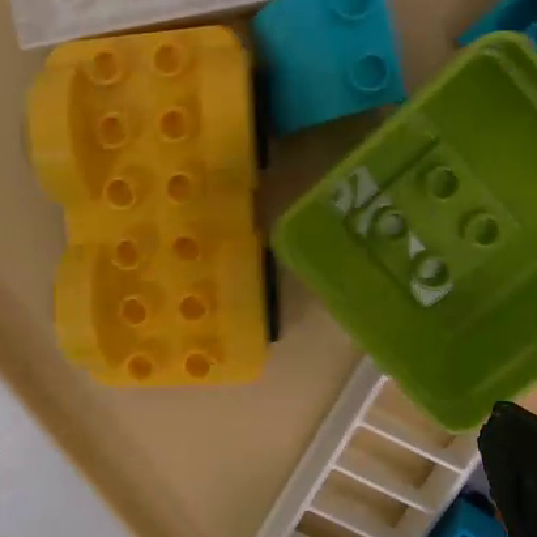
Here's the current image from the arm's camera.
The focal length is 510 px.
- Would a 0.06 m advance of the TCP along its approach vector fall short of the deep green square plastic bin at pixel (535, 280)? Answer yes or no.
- No.
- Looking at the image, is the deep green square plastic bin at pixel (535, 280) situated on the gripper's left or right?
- Right, as far as I can tell.
